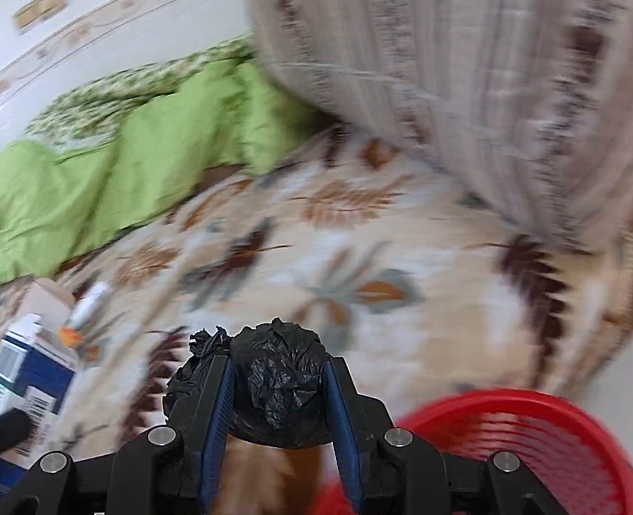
does the camera sit more than 30 centimetres from the spot at pixel <377, 98>

Yes.

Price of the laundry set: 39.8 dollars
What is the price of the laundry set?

The laundry set costs 39.8 dollars.

The carton at <24, 377> is how far from the spot at pixel <170, 461>? Answer in a sentence.

I'd say 14.7 centimetres.

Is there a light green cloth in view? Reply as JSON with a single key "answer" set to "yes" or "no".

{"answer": "yes"}

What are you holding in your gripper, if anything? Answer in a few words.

A crumpled black plastic bag

Of the carton at <24, 377> and the crumpled black plastic bag at <276, 389>, which is a longer way from the camera? Answer in a sentence.

My answer is the carton.

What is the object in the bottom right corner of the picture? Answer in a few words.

A red plastic basket

